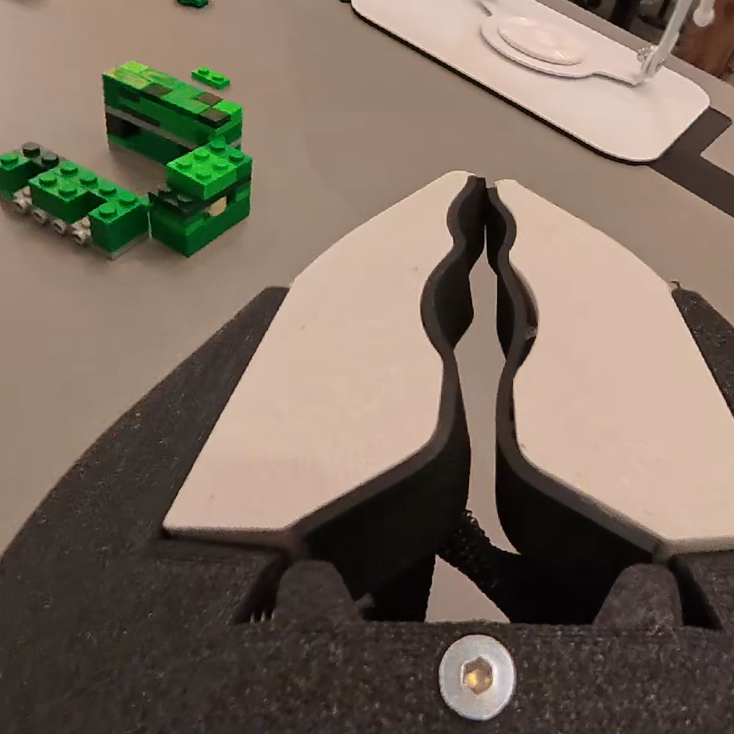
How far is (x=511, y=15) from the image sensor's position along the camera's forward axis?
1.362ft

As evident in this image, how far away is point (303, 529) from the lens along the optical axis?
2.76 inches

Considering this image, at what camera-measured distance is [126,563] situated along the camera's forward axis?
71 millimetres

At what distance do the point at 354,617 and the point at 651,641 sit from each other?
25 millimetres

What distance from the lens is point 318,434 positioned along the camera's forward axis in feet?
0.257

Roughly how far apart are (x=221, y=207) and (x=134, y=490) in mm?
174

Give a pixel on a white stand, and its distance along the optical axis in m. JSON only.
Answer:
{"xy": [547, 63], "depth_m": 0.372}

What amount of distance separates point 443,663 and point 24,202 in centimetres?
22.4

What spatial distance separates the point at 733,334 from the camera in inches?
3.18

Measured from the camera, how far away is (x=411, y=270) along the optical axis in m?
0.098

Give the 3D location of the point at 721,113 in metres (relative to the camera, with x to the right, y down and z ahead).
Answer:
(0.249, -0.177, 0.393)

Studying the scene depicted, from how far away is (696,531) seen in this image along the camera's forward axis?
6.4 cm

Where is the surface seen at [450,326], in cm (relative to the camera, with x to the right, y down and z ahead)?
(1.4, -0.7, 10.5)

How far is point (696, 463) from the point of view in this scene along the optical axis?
6.8cm
